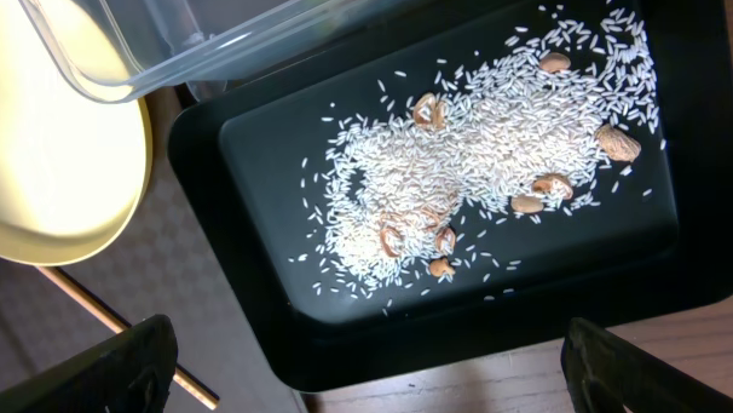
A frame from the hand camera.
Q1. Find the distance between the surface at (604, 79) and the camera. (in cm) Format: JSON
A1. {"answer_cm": 21.3}

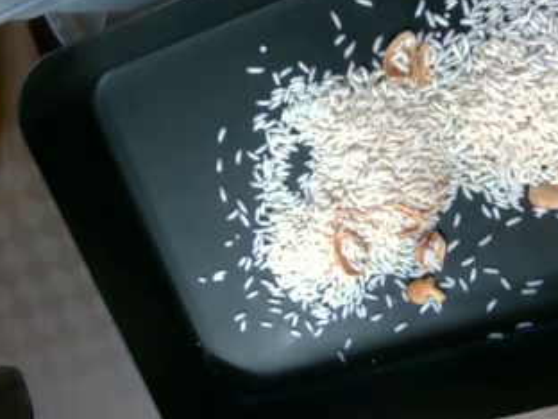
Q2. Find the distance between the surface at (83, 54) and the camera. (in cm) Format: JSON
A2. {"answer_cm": 22.7}

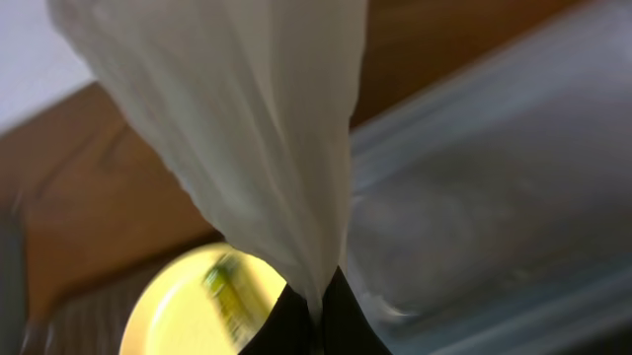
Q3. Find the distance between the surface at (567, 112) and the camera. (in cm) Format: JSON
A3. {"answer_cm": 24.8}

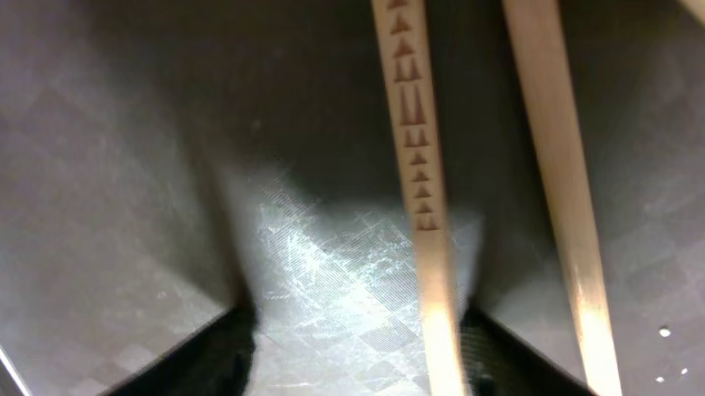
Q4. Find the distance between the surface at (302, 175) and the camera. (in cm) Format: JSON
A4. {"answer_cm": 7.2}

